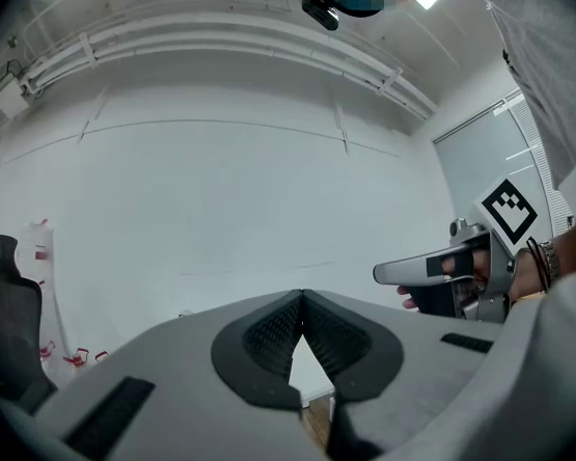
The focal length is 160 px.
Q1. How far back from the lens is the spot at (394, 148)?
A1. Around 1332 millimetres.

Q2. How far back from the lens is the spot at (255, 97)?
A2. Around 1014 millimetres.

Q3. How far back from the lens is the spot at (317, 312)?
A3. Around 91 millimetres.

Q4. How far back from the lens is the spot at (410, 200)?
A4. Around 1311 millimetres.

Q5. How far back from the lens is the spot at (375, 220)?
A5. Around 1158 millimetres.

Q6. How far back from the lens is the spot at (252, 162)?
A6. Around 966 millimetres.

